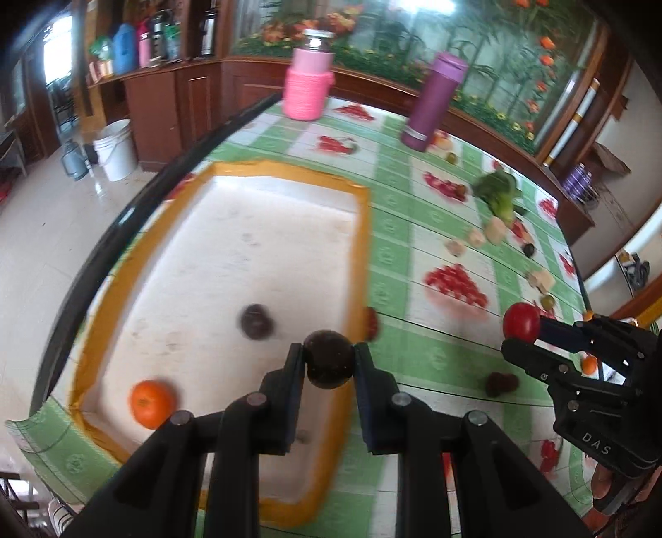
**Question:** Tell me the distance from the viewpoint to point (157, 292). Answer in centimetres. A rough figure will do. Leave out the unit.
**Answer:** 19

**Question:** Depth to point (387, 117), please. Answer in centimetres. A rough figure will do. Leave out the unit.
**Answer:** 48

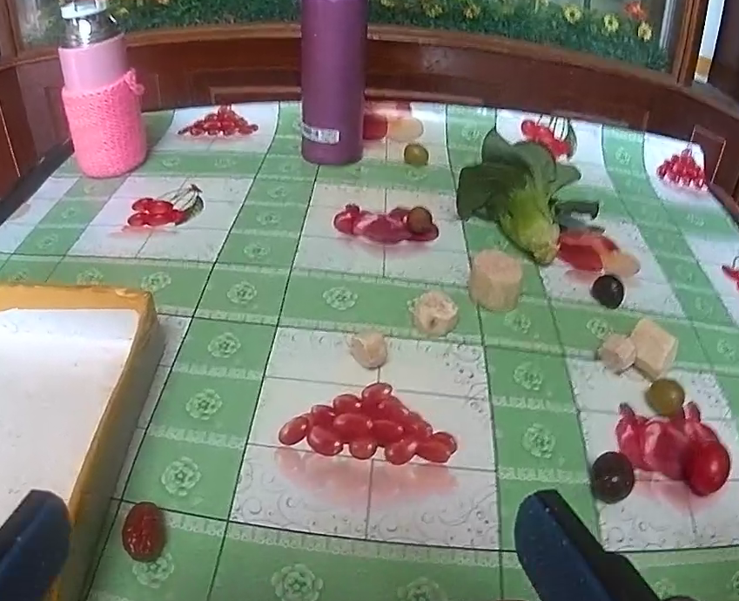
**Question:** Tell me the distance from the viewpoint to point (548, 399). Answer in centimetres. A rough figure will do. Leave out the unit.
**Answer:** 32

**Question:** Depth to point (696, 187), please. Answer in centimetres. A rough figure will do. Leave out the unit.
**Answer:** 58

